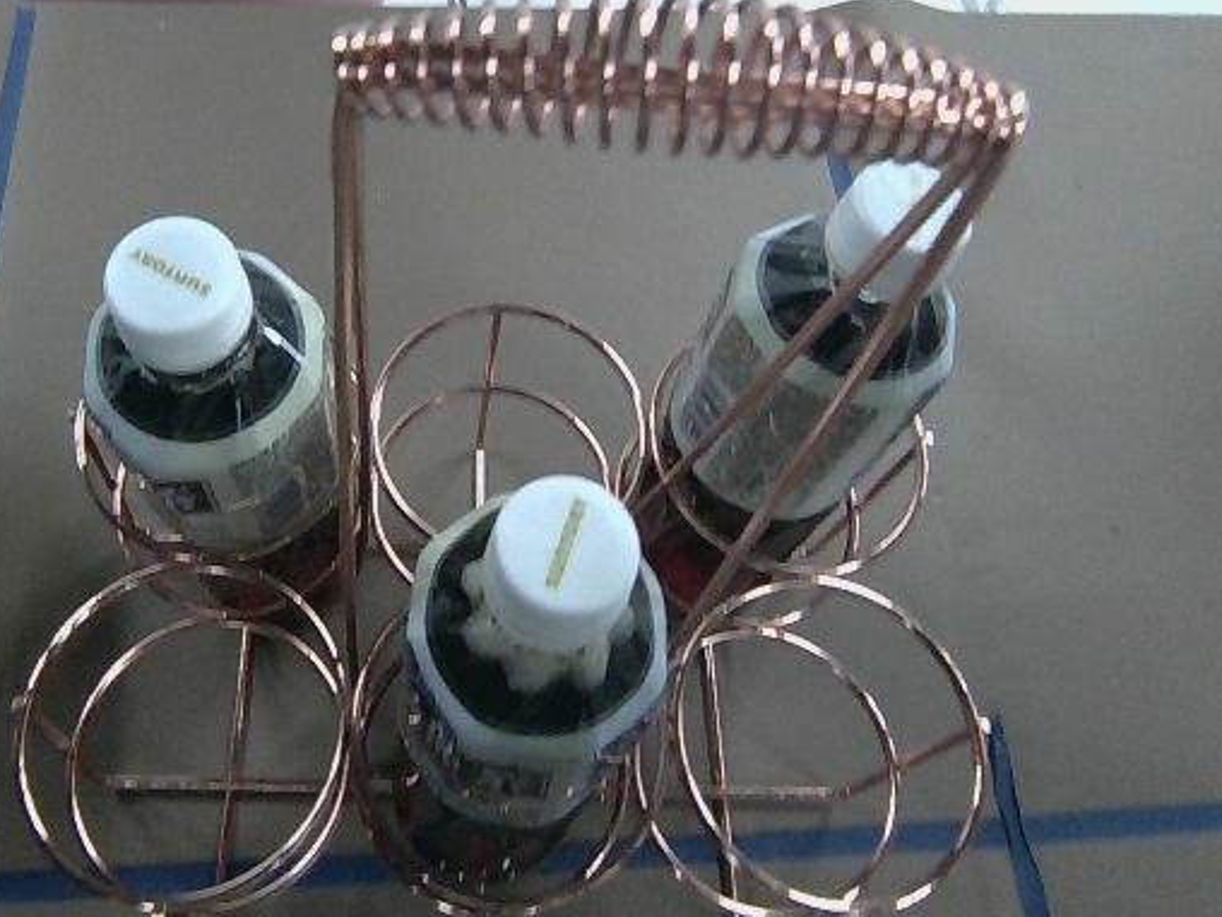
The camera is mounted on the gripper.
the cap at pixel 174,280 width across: 0.029m
